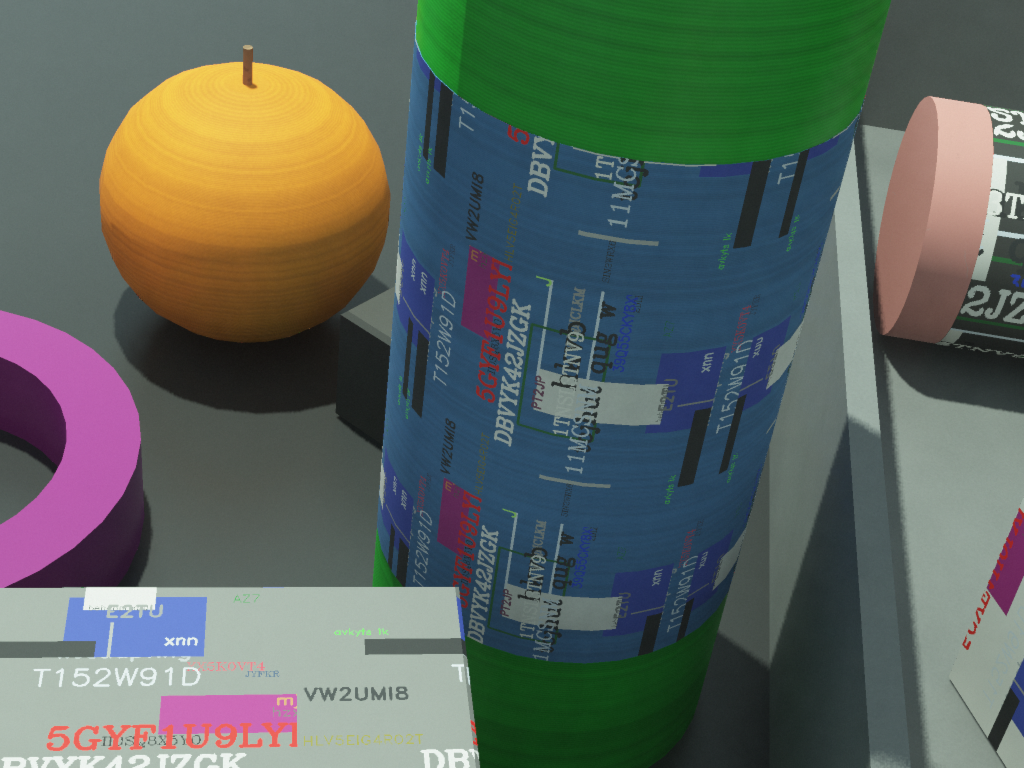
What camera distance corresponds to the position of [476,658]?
0.30 m

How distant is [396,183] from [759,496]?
174 mm

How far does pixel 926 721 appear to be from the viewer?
348mm

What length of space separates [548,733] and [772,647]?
7.1 cm

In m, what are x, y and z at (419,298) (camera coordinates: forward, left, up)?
(0.272, 0.016, 0.015)

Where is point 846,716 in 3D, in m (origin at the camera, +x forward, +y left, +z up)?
(0.267, -0.057, -0.057)

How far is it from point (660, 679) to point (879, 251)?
21.4 centimetres

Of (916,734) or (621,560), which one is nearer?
(621,560)

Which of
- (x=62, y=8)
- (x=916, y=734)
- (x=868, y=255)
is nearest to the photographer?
(x=916, y=734)

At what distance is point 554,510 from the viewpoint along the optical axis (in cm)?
27.7

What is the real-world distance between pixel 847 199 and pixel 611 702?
0.14m

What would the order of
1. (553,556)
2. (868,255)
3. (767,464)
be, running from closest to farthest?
(553,556) < (767,464) < (868,255)

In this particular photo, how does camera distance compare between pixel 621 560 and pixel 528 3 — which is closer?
pixel 528 3

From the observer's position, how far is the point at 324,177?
15.58 inches

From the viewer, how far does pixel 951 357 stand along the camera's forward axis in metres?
0.46

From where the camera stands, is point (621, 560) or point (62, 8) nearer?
point (621, 560)

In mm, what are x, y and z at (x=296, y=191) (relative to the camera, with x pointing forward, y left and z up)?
(391, 54, 48)

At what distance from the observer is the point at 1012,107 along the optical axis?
1.846ft

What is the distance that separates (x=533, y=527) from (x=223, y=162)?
0.15m

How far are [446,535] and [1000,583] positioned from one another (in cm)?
12.5

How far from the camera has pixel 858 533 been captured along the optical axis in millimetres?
286

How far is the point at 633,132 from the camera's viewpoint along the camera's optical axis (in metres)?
0.23

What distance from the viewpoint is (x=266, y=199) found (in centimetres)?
38.8
